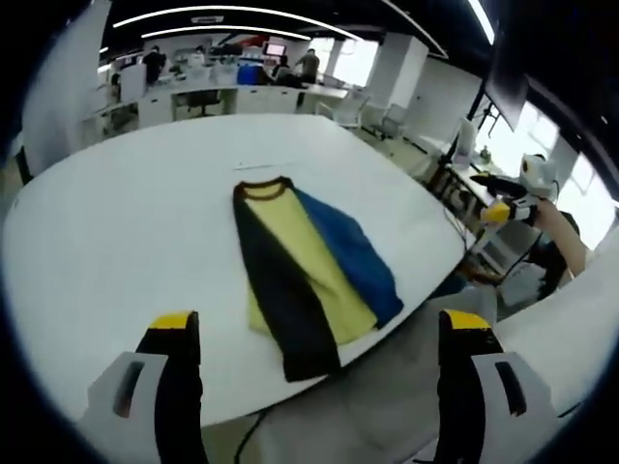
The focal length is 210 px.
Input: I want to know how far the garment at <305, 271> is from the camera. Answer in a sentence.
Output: I'd estimate 36.9 centimeters.
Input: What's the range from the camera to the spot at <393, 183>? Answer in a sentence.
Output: It's roughly 77.0 centimeters from the lens.
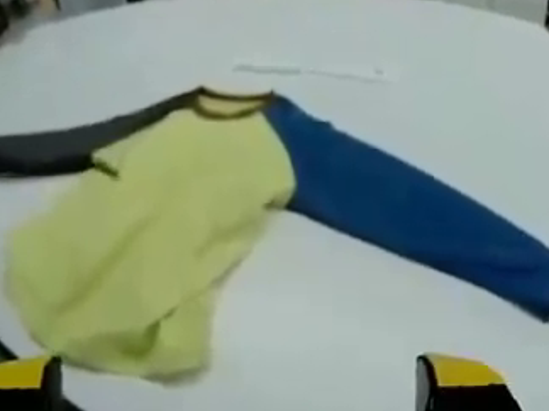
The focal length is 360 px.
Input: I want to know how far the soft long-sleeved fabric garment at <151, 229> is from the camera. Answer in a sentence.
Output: I'd estimate 35.6 centimeters.
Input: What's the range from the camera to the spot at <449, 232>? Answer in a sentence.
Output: It's roughly 32.9 centimeters from the lens.
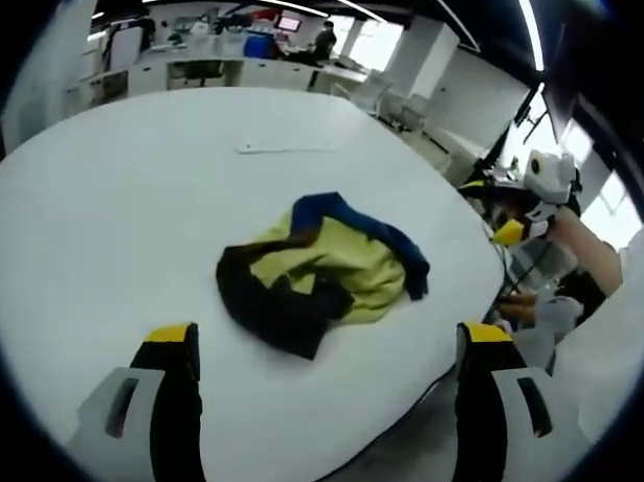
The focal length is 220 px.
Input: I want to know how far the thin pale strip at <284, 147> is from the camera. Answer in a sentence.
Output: I'd estimate 51.5 centimeters.
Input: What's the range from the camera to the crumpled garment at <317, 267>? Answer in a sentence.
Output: It's roughly 28.1 centimeters from the lens.
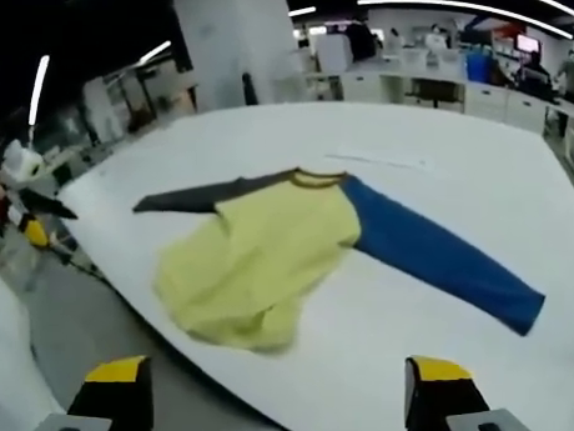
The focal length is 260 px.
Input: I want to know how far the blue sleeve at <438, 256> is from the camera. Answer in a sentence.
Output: I'd estimate 34.4 centimeters.
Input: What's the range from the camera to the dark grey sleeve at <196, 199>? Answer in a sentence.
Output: It's roughly 62.8 centimeters from the lens.
